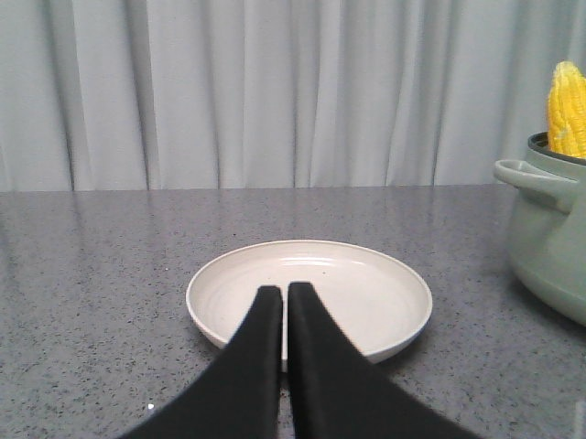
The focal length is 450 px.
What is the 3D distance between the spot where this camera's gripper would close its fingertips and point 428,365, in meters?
0.238

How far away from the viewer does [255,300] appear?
107 millimetres

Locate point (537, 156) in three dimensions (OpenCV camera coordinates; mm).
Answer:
(205, -36, 368)

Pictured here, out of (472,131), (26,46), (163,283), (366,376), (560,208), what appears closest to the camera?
(366,376)

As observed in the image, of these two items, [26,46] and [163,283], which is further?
[26,46]

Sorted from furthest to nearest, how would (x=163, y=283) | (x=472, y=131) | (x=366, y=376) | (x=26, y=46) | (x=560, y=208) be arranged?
(x=472, y=131)
(x=26, y=46)
(x=163, y=283)
(x=560, y=208)
(x=366, y=376)

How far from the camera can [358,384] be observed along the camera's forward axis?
0.240ft

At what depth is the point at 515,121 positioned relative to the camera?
77.2cm

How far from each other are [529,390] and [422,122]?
53.2cm

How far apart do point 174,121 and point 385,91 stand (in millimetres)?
343

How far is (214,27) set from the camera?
71.2 centimetres

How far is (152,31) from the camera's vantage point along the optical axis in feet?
2.252

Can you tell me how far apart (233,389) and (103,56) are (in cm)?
72.0

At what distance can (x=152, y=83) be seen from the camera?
2.385 ft

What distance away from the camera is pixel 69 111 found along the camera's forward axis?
2.436ft

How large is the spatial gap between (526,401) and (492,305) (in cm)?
11.8

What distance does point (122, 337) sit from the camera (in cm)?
35.4

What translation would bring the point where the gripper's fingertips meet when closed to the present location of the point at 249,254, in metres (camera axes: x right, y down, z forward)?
(-0.032, 0.023, 0.327)

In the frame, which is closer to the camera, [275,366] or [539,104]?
[275,366]

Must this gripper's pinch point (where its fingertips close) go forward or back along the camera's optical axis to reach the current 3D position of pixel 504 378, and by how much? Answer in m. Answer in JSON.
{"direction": "forward", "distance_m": 0.186}

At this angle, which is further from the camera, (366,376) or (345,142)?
(345,142)

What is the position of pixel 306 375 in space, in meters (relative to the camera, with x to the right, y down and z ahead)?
(0.004, 0.029, 0.077)

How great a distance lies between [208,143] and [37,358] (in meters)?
0.472

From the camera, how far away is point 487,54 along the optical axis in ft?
2.358

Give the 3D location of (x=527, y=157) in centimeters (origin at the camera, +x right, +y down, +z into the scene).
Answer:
(20.5, -3.6, 38.4)

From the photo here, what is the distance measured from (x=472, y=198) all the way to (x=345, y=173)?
204 millimetres

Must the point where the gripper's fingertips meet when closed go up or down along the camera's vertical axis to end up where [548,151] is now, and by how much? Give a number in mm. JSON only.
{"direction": "up", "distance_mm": 69}
